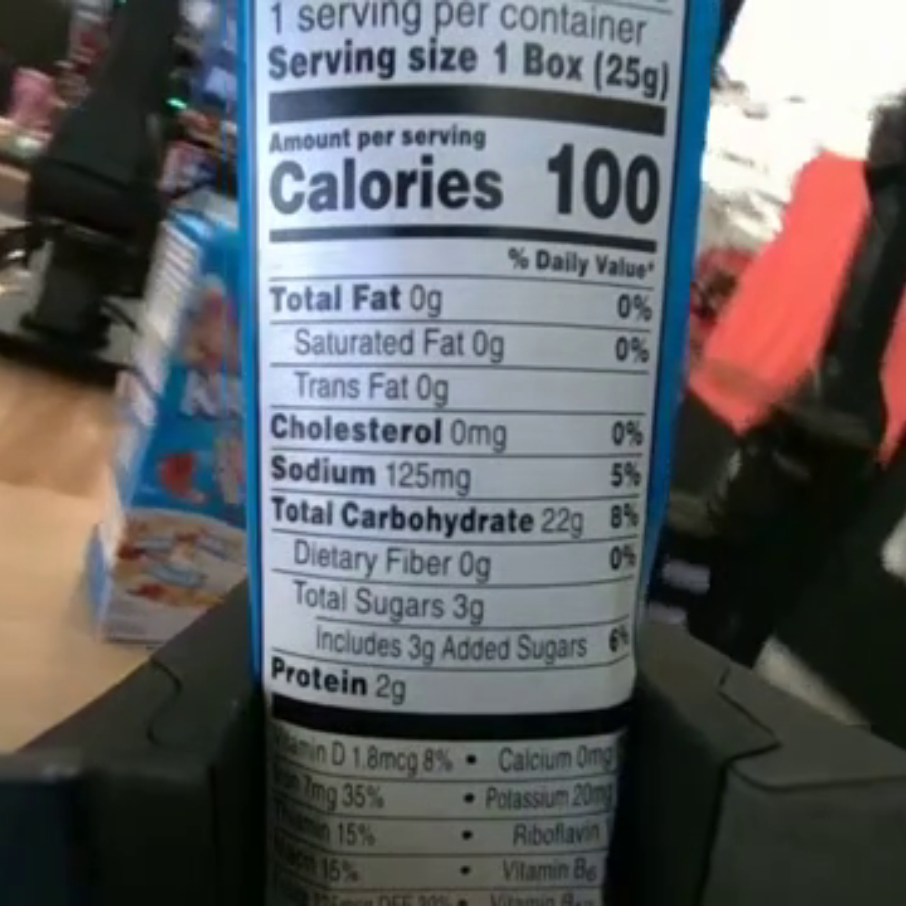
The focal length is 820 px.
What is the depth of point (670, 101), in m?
0.062
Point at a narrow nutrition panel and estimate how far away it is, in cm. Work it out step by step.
Pixel: (461, 632)
Endpoints: (257, 453), (668, 453)
Size in pixels = 668 − 257 = 411 px
Actual size ≈ 3.5 cm
Depth = focal length × actual size / size in pixels = 820 × 3.5 / 411 = 7.0 cm
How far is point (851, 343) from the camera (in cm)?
63.8
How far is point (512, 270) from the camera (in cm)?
6.1
